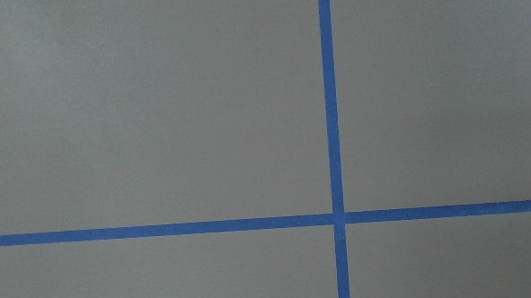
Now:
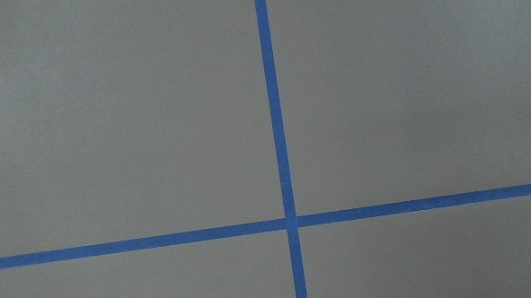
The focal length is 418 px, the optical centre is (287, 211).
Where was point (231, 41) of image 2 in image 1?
[290, 28]
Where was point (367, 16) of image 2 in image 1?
[434, 9]
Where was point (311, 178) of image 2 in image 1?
[362, 174]
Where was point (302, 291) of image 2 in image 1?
[345, 288]
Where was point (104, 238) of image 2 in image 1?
[151, 220]
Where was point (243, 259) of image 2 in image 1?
[288, 252]
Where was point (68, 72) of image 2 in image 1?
[126, 52]
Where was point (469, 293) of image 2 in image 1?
out of view
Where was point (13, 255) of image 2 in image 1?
[62, 230]
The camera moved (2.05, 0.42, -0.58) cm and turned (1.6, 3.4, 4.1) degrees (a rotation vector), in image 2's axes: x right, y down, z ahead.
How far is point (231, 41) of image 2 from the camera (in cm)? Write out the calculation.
Match in image 1: (290, 28)
Lens distortion: small
Without the rotation = (290, 28) rotated by (-1.6, -3.4, -4.1) degrees = (253, 42)
Shift in x = 253 − 231 = 22 px
Pixels from centre = 253 − 287 = -34 px
Depth = (focal length × move right − pixels from centre × move ahead) ÷ shift = (418 × 2.05 − (-34) × (-0.58)) ÷ 22 = (856.9 − 19.72) ÷ 22 = 837.18 ÷ 22 = 38.1 cm
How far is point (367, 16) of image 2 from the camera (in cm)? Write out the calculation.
Match in image 1: (434, 9)
Lens distortion: small
Without the rotation = (434, 9) rotated by (-1.6, -3.4, -4.1) degrees = (391, 18)
Shift in x = 391 − 367 = 24 px
Pixels from centre = 391 − 287 = 104 px
Depth = (focal length × move right − pixels from centre × move ahead) ÷ shift = (418 × 2.05 − 104 × (-0.58)) ÷ 24 = (856.9 − (-60.32)) ÷ 24 = 917.22 ÷ 24 = 38.2 cm
